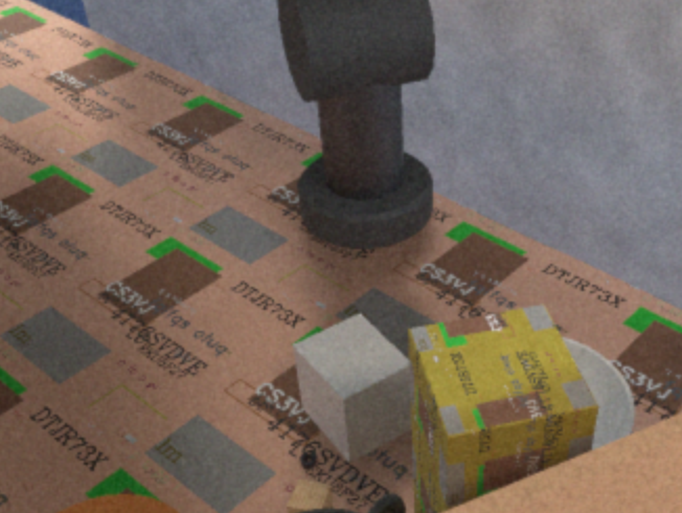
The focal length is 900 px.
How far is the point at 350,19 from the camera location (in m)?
0.659

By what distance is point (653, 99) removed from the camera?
0.814 m

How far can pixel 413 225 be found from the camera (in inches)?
29.89

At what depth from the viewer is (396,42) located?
67.0 cm

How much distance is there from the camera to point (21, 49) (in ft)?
3.619

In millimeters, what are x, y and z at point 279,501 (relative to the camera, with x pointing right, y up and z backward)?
(-38, -154, -562)

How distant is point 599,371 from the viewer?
1.889 feet

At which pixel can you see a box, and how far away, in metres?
[354, 386], 0.551 metres

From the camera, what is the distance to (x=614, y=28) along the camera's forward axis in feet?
2.661

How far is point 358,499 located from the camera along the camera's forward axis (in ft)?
1.829
